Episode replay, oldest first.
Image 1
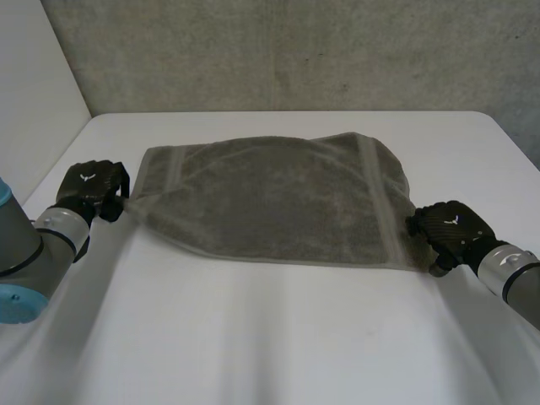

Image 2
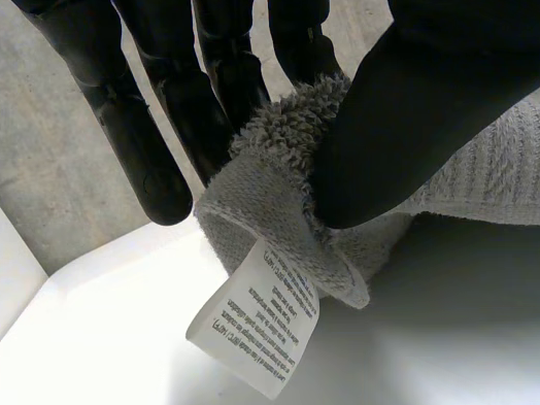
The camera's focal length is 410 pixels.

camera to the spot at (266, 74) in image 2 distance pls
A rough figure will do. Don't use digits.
sixty centimetres
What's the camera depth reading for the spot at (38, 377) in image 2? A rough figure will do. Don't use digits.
thirty centimetres
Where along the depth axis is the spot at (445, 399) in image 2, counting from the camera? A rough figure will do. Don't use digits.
thirteen centimetres
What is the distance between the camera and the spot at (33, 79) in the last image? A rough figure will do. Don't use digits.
fifty-four centimetres
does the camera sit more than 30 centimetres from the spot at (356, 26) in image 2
yes
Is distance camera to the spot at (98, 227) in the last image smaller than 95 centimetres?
yes
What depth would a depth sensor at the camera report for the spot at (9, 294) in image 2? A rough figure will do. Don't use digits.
forty-seven centimetres
